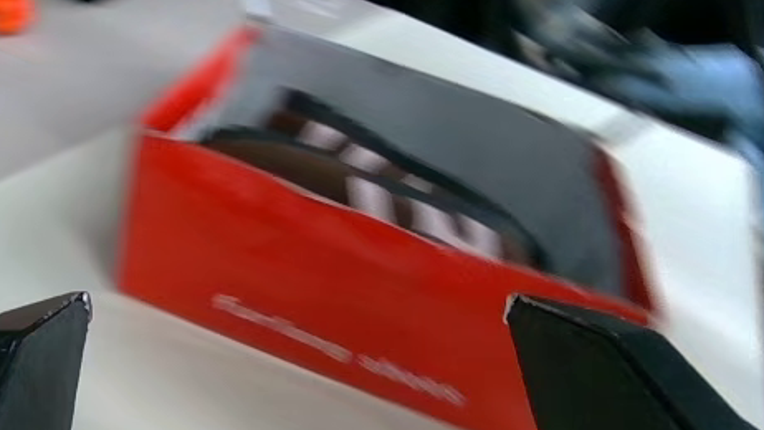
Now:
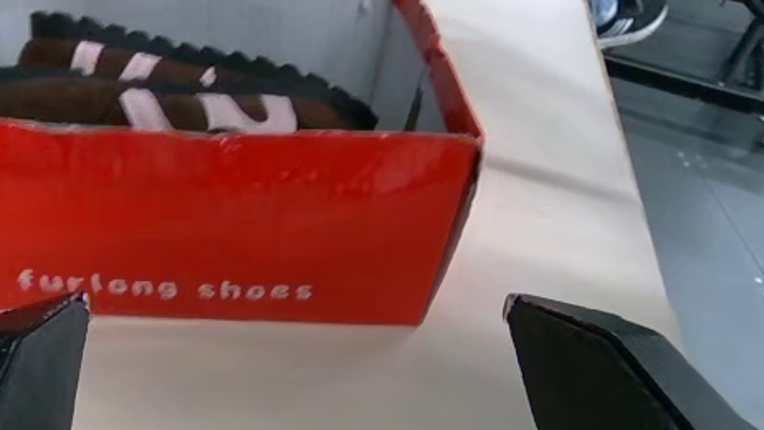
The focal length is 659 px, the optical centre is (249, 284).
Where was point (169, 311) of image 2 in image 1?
[333, 372]
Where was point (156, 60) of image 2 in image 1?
[378, 157]
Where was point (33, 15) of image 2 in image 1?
[285, 89]
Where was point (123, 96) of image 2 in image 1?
[353, 181]
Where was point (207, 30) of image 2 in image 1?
[426, 147]
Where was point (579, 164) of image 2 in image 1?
[721, 369]
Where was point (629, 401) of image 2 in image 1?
on the gripper
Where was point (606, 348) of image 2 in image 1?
on the gripper
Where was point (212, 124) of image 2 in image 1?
[426, 230]
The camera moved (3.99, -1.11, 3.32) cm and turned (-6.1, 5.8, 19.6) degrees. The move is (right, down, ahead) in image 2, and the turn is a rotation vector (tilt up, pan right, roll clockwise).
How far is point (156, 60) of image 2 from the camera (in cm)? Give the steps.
Match in image 1: (378, 157)
Lens distortion: small
With the camera's turn undone = (378, 157) rotated by (6.1, -5.8, -19.6) degrees = (251, 60)
Parallax in x = 251 - 156 = 95 px
Pixels from centre = 251 - 249 = 2 px
Depth = (focal length * move right - pixels from centre * move ahead) / parallax = (659 * 3.99 - 2 * 3.32) / 95 = (2629.41 - 6.64) / 95 = 2622.77 / 95 = 27.6 cm
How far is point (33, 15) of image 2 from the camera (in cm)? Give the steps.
Match in image 1: (285, 89)
Lens distortion: small
With the camera's turn undone = (285, 89) rotated by (6.1, -5.8, -19.6) degrees = (137, 21)
Parallax in x = 137 - 33 = 104 px
Pixels from centre = 137 - 249 = -112 px
Depth = (focal length * move right - pixels from centre * move ahead) / parallax = (659 * 3.99 - (-112) * 3.32) / 104 = (2629.41 - (-371.84)) / 104 = 3001.25 / 104 = 28.9 cm
